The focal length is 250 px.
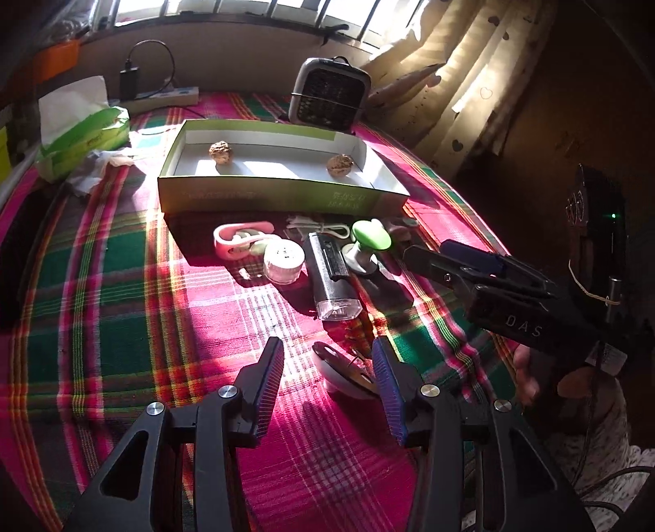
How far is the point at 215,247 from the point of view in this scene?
165 mm

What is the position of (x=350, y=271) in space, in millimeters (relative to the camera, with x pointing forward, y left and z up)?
(203, -19, 6)

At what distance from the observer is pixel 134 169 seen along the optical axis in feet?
0.649

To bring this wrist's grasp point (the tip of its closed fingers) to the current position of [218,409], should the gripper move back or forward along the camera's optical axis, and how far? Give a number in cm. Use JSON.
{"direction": "back", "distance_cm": 6.5}

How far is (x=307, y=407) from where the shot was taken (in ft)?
0.422

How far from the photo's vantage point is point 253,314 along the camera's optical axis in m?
0.154

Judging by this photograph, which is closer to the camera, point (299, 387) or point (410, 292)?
point (299, 387)

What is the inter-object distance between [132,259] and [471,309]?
0.218 m

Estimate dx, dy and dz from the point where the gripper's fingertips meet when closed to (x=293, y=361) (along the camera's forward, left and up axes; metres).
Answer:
(0.013, 0.020, -0.015)

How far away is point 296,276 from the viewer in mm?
174

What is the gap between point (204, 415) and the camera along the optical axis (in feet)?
0.201

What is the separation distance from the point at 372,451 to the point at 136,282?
0.605 feet

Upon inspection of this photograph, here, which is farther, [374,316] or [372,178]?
[372,178]

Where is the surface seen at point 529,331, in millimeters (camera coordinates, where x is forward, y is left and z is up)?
(91, -97, -25)

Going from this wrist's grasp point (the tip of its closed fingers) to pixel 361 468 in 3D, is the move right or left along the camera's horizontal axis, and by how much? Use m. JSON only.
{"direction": "right", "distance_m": 0.020}

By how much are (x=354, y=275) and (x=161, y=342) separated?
0.149 metres

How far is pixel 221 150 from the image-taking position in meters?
0.220

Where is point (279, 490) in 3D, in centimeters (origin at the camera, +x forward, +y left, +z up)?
(9.4, 2.4, -10.9)

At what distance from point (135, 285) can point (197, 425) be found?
12.5 cm

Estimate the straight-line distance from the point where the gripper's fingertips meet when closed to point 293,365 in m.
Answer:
0.028

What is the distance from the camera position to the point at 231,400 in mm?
70

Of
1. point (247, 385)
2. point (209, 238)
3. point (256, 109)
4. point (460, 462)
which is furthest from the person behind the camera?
point (256, 109)

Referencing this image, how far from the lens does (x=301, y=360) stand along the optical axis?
145 mm

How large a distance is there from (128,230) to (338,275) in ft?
0.567

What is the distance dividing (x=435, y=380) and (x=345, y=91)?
400mm

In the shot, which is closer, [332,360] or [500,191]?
[332,360]

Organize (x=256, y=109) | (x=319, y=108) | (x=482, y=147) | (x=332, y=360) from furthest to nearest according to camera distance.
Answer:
(x=482, y=147) > (x=256, y=109) > (x=319, y=108) > (x=332, y=360)
